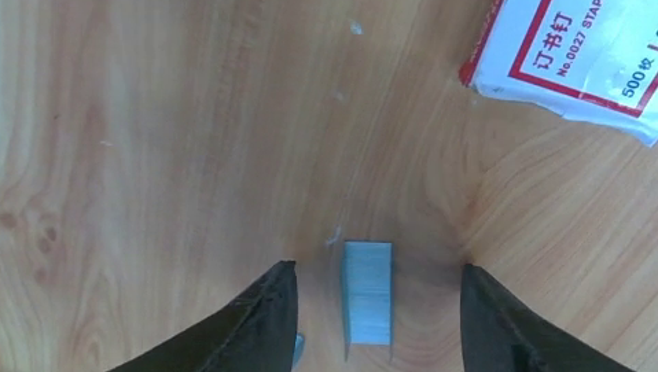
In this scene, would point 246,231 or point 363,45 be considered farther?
point 246,231

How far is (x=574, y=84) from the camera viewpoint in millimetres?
106

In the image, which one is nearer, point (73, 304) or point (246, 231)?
point (246, 231)

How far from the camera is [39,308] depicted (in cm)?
17.7

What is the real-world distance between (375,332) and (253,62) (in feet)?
0.26

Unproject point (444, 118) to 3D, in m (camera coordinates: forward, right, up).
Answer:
(0.126, 0.025, 0.014)

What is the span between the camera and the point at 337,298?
15.8 cm

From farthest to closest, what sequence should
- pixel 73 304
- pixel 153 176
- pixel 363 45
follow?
pixel 73 304 → pixel 153 176 → pixel 363 45

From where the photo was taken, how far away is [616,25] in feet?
0.33

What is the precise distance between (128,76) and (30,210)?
0.166ft

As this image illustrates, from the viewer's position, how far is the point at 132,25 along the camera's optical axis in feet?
0.41

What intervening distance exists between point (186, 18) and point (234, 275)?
0.221 feet

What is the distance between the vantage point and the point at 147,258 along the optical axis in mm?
161

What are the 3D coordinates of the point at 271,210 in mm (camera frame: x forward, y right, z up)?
(146, -14, -6)

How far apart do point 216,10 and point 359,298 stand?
0.08 metres

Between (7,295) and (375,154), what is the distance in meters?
0.12

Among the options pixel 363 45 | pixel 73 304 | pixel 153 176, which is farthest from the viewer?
pixel 73 304

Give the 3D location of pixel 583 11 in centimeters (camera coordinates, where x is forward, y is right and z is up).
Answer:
(9.9, 4.4, 3.0)

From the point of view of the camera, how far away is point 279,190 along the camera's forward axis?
143 millimetres

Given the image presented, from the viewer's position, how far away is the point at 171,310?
0.17 meters

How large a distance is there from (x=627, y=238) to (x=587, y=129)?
0.104ft

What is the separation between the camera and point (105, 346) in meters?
0.18

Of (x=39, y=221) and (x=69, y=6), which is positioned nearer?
(x=69, y=6)
